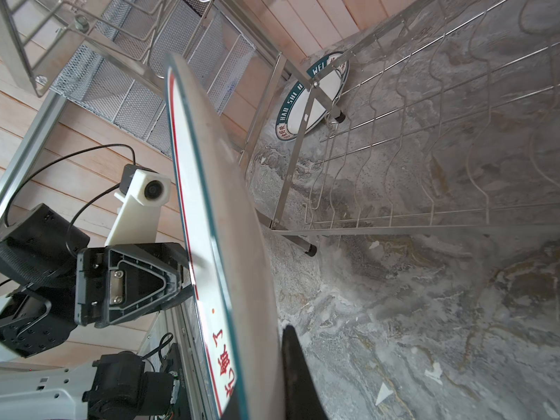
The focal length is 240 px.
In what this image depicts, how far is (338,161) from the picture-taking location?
15.24 inches

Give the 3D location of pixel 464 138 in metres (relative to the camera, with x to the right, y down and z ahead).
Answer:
(0.193, -0.070, 0.250)

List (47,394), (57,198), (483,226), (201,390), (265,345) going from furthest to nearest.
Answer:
(57,198)
(201,390)
(47,394)
(483,226)
(265,345)

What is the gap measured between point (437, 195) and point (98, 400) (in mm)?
531

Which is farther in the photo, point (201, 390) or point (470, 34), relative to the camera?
point (201, 390)

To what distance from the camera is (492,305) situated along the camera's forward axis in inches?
7.34

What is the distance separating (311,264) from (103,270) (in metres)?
0.25

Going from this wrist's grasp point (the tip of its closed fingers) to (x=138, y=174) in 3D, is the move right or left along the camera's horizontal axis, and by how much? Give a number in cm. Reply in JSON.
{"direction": "left", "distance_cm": 12.9}

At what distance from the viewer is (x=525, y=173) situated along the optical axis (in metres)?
0.20

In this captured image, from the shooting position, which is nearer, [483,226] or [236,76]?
[483,226]

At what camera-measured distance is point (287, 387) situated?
0.07m

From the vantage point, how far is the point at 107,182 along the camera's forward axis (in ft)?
1.92

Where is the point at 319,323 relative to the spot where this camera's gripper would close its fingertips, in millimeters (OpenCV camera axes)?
(51, 81, 198)

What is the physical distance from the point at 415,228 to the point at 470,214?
0.05m

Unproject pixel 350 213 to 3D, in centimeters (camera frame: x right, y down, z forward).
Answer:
(9.6, 0.4, 32.7)

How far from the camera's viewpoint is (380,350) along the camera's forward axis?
0.23 meters

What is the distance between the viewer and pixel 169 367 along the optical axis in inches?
20.29

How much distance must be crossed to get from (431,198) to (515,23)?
0.20 meters

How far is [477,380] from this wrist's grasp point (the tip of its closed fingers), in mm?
180

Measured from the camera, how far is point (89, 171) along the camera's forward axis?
56.3cm

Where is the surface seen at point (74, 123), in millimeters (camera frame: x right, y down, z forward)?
(-478, -188, 528)

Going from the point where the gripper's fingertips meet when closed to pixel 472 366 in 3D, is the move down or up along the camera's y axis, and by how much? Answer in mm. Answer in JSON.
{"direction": "down", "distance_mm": 60}

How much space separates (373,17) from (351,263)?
0.47m

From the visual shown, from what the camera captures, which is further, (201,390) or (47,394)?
(201,390)

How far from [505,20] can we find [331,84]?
0.888 feet

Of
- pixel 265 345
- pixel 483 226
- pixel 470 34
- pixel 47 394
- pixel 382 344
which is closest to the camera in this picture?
pixel 265 345

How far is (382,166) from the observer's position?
317mm
